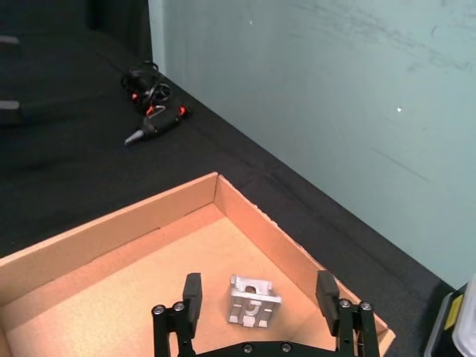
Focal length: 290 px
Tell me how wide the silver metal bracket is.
Looks like 1.3 in.
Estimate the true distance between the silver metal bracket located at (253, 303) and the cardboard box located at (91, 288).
Roughly 5.0 in in a straight line.
